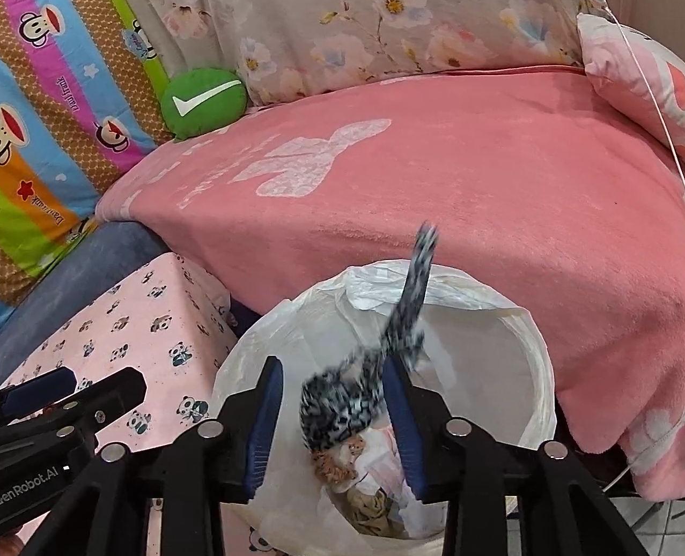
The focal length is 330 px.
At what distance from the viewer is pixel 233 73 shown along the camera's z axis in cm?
107.8

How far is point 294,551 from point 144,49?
1.488 meters

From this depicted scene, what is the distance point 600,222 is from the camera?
9.19 inches

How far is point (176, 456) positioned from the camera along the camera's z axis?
64 millimetres

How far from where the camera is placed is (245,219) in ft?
1.438

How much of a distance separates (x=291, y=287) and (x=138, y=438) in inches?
11.29

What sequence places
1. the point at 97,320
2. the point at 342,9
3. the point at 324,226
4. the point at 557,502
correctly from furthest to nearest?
the point at 342,9, the point at 97,320, the point at 324,226, the point at 557,502

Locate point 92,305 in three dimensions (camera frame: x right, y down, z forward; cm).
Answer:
(-45.6, 4.7, 48.2)

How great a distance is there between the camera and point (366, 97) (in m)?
0.728

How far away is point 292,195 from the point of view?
41.7 cm

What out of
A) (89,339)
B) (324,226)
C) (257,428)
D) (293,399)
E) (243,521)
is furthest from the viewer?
(89,339)

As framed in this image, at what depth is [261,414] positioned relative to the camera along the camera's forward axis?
0.088 metres

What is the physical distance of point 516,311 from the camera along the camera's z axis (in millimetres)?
215

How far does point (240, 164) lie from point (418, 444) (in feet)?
2.062

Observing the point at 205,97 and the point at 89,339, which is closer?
the point at 89,339

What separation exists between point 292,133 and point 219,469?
691 millimetres

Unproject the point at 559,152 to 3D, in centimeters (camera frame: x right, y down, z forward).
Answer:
(26.5, -15.4, 32.1)

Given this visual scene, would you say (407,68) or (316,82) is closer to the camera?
(407,68)

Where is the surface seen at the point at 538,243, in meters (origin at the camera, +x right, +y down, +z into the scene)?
(0.165, -0.030, 0.244)

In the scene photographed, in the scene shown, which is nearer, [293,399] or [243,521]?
[243,521]

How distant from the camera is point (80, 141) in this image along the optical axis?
796mm

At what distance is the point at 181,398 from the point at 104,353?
198mm

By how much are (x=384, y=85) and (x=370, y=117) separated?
28.7 cm
